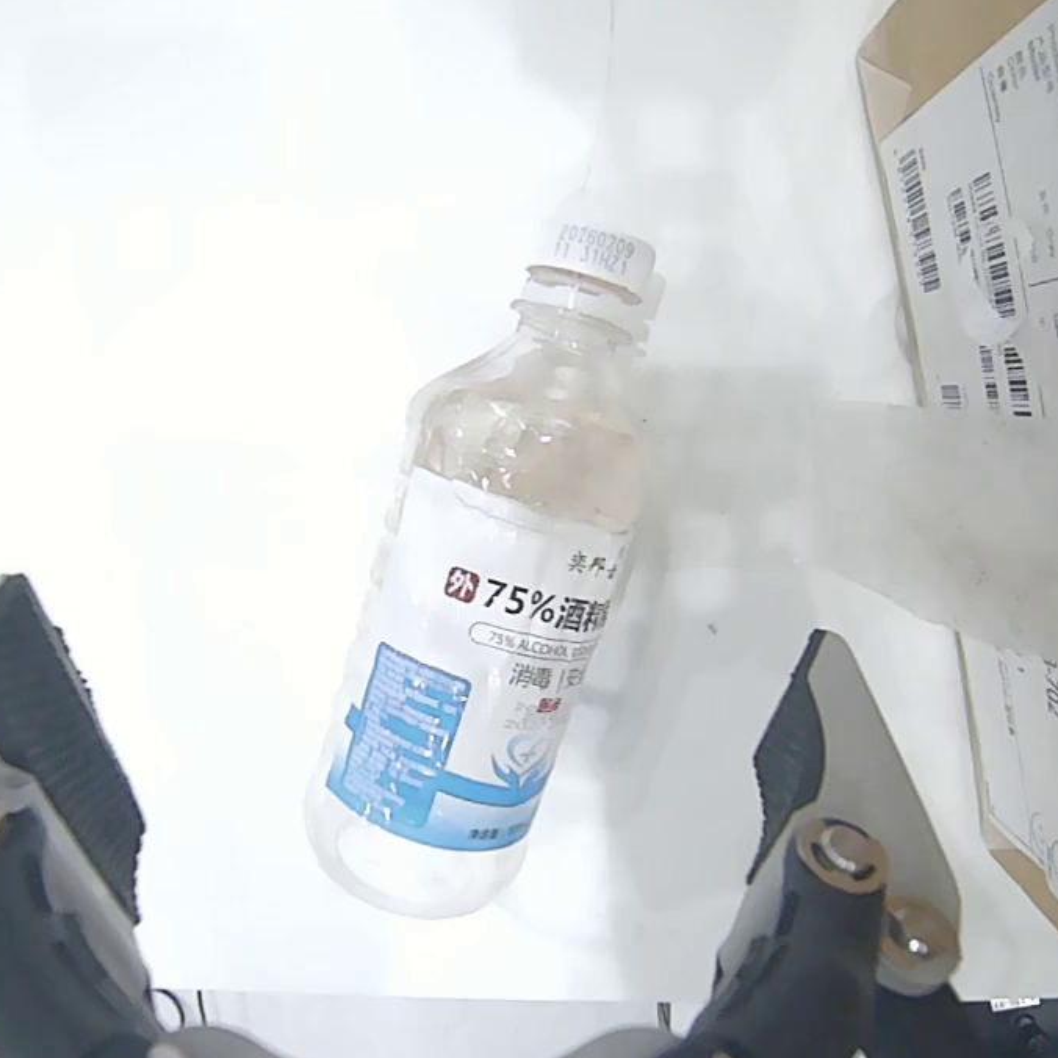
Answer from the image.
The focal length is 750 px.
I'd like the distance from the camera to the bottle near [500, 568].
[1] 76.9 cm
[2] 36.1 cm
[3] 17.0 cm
3

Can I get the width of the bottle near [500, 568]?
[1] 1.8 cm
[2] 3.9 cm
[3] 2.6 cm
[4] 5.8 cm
4

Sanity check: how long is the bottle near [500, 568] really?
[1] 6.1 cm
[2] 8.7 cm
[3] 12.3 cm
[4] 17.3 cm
4

